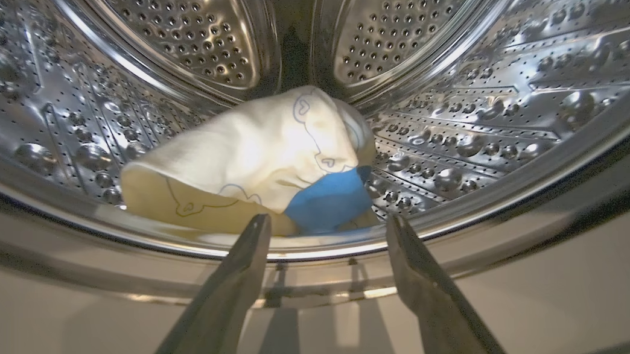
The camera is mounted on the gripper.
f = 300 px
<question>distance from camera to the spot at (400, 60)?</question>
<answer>35.3 cm.</answer>
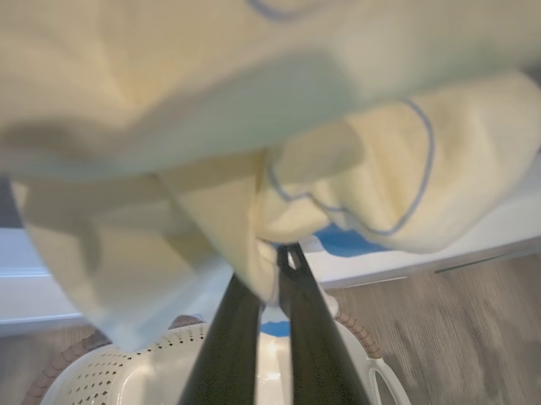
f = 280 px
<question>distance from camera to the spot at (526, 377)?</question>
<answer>46.0 cm.</answer>
